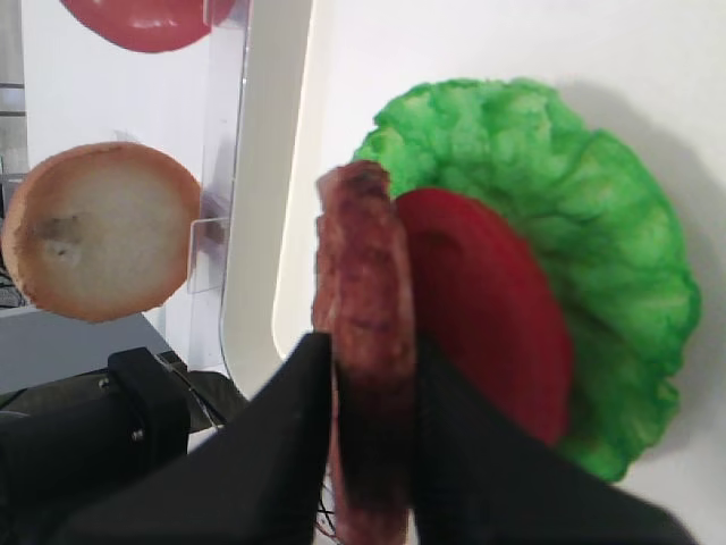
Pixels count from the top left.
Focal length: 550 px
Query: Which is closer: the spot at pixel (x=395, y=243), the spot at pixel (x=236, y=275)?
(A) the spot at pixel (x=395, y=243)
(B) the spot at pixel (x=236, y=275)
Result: A
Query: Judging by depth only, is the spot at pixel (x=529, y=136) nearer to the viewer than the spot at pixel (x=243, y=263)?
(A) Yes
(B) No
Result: A
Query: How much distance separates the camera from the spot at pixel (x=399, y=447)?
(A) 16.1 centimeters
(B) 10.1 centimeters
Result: B
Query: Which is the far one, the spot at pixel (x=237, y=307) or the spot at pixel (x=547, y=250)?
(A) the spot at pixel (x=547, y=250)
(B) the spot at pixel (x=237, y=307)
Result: B
